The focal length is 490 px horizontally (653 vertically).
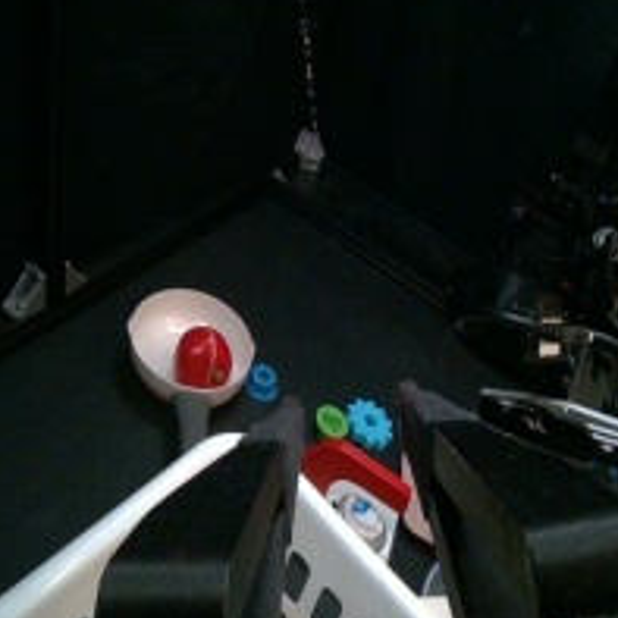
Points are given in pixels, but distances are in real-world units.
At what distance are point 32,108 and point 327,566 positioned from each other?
13.35 inches

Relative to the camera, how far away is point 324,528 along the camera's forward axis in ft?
0.87

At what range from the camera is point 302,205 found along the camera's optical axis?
71.7 centimetres

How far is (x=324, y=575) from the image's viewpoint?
0.877 feet

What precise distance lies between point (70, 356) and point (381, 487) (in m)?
0.28

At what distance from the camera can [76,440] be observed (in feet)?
1.27

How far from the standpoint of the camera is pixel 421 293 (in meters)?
0.68

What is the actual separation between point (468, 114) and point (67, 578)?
2.321 ft

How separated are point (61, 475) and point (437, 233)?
0.62m

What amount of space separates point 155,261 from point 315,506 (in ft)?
1.14

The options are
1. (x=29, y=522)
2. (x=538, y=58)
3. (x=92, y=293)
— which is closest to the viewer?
(x=29, y=522)

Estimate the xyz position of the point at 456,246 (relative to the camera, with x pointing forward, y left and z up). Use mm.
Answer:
(796, -242, 77)

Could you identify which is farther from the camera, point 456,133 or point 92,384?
point 456,133

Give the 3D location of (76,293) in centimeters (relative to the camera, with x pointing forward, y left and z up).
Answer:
(46.5, 21.2, 1.0)

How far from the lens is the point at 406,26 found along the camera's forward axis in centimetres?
74.8

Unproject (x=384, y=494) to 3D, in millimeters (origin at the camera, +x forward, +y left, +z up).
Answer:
(394, -61, -113)

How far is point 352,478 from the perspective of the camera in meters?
0.40

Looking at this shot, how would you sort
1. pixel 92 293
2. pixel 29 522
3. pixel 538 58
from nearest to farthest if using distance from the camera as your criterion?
pixel 29 522 < pixel 92 293 < pixel 538 58

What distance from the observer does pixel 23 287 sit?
0.43m

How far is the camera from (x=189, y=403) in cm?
40.2

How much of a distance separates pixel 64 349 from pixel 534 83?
0.66 meters

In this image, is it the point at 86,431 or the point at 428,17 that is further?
the point at 428,17
